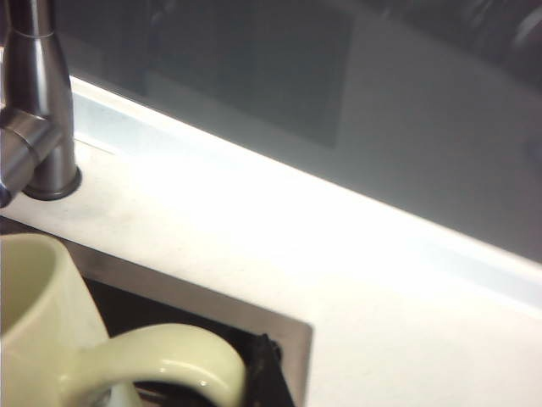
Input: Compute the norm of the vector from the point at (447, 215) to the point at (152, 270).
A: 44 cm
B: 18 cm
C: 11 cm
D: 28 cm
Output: D
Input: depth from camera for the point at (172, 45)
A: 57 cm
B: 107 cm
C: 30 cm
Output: C
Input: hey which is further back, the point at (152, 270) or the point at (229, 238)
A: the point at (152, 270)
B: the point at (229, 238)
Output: B
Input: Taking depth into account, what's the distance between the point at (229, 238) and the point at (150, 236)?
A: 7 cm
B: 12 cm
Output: A
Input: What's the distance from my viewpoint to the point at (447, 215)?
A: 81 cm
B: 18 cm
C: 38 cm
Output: C
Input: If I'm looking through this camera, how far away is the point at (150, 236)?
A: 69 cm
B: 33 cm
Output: B
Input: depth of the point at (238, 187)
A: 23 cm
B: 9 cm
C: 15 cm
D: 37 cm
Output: D
